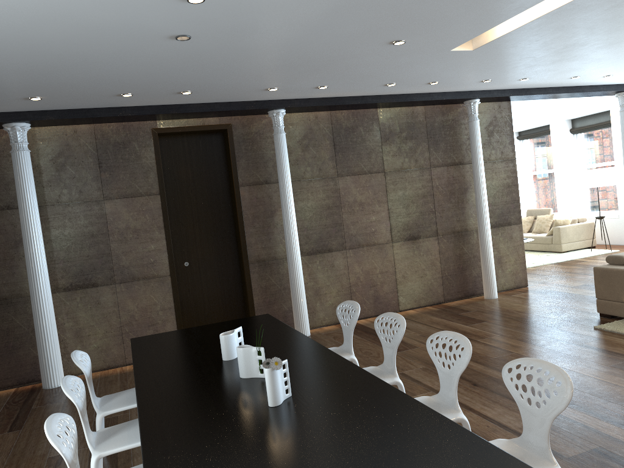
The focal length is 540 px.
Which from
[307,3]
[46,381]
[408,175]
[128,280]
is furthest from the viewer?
[408,175]

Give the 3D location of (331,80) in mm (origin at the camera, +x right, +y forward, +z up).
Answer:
(218, 5950, 1687)

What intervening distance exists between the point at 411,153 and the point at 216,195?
2.85 m

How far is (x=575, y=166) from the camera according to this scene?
1315cm

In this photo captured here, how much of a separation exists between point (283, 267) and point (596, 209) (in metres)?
9.13

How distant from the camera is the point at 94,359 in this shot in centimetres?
637

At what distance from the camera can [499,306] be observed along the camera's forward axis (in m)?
7.34

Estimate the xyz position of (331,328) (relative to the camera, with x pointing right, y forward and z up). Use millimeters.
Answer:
(265, 7230, -1260)

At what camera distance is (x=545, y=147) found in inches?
555

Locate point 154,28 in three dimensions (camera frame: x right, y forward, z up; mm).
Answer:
(-1088, 3732, 1416)

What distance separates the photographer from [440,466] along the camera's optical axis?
184 centimetres

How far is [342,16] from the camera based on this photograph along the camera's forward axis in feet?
12.8

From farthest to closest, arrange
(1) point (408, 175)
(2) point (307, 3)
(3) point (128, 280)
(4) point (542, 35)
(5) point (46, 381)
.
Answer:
(1) point (408, 175), (3) point (128, 280), (5) point (46, 381), (4) point (542, 35), (2) point (307, 3)

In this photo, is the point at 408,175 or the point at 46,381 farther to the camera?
the point at 408,175

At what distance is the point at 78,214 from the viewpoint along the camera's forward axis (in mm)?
6291

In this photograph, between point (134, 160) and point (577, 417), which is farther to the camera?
point (134, 160)

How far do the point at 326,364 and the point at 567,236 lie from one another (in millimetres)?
10067

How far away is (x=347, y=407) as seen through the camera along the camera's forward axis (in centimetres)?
246

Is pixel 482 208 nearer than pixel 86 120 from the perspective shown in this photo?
No

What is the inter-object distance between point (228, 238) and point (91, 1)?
421 cm

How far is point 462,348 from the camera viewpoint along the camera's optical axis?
5621 millimetres

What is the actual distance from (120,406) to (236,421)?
5.35 ft

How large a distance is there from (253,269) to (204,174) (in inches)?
54.4
